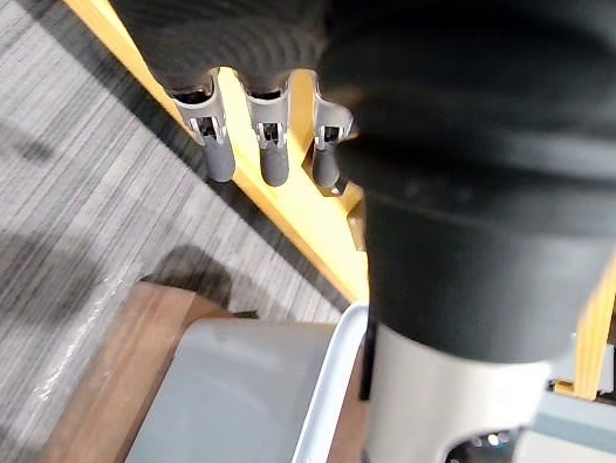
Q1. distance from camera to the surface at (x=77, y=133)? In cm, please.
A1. 56.5

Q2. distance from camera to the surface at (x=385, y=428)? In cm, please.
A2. 7.1

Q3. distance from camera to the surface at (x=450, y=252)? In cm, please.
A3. 5.6

